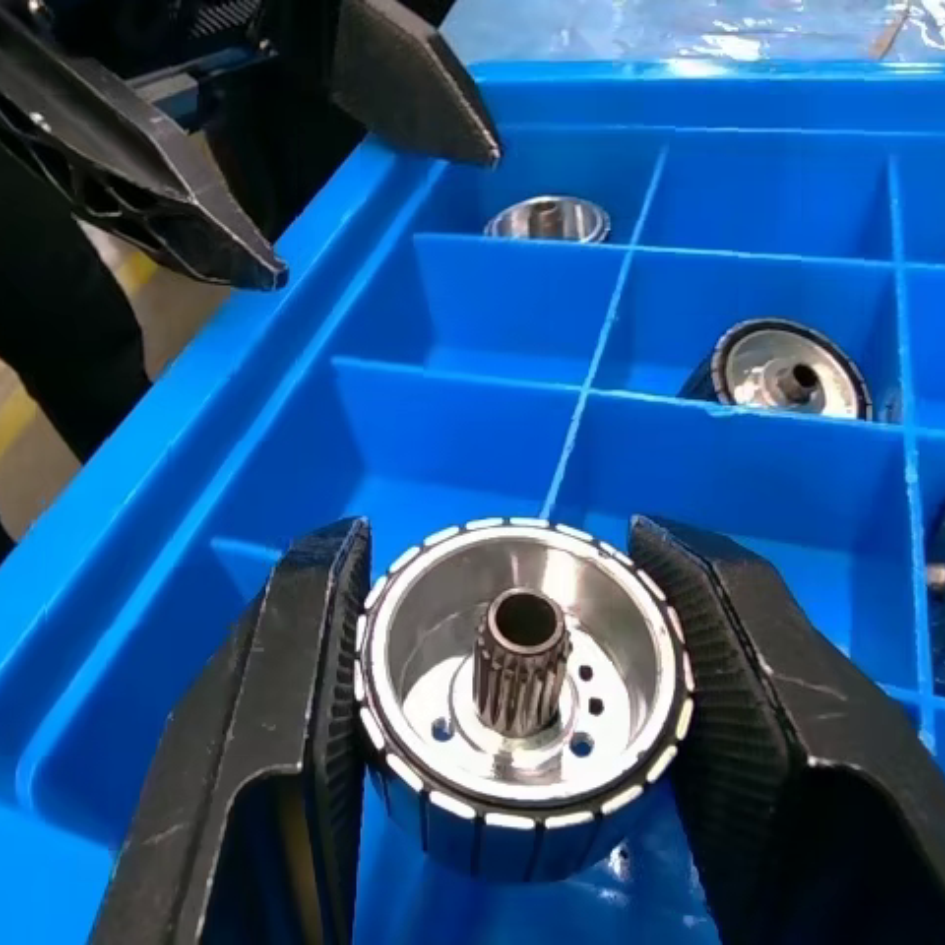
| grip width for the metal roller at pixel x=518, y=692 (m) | 0.03 |
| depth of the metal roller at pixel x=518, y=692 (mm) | 75 |
